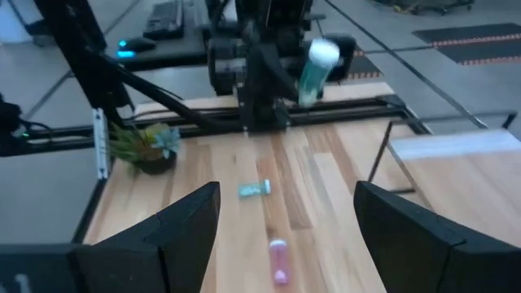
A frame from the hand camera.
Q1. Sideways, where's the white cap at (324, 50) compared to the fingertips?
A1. right 4.1 cm

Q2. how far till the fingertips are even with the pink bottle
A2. 24.4 cm

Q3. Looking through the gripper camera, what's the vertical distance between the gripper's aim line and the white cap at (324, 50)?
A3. up 5.5 cm

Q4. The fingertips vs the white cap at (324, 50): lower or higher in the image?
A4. lower

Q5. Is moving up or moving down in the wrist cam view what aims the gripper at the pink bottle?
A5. down

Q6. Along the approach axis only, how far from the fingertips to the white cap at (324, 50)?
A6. 14.6 cm

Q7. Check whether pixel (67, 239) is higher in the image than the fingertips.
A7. no

